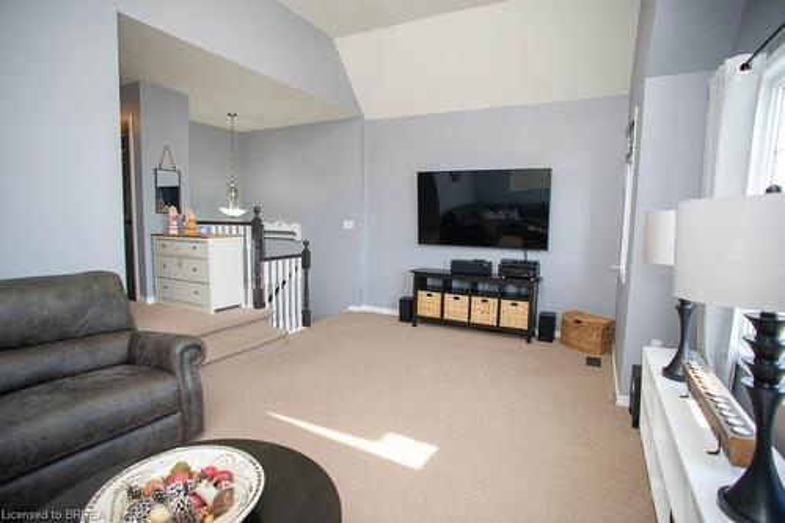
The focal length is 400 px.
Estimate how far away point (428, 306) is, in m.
4.910
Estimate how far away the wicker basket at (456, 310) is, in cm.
474.6
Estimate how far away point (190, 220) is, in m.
4.328
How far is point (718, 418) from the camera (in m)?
1.489
